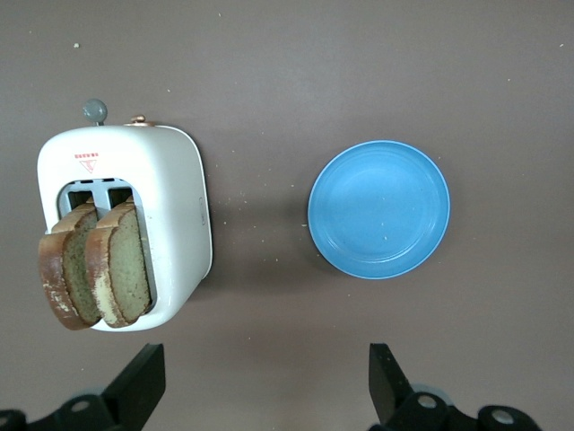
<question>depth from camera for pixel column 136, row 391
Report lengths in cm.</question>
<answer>about 12.3 centimetres</answer>
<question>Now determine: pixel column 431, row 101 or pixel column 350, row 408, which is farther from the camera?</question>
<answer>pixel column 350, row 408</answer>
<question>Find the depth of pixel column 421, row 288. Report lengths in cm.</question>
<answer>about 53.3 centimetres</answer>
